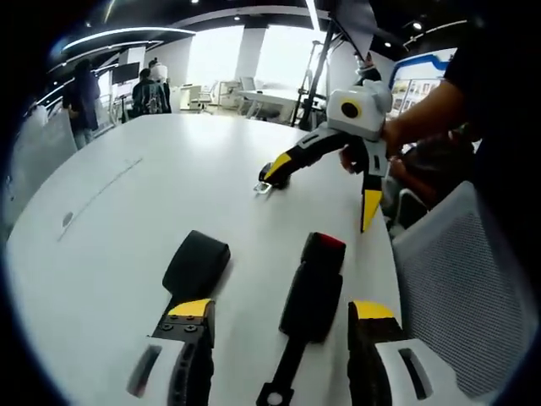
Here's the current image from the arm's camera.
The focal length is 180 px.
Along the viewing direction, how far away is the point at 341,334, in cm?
16 cm

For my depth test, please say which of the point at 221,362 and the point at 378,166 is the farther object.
The point at 378,166

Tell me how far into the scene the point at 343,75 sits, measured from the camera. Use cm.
281 cm

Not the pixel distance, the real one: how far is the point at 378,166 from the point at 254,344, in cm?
25 cm

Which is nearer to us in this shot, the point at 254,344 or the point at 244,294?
The point at 254,344

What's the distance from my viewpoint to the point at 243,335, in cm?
15 cm

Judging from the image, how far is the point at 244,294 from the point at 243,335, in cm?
5 cm

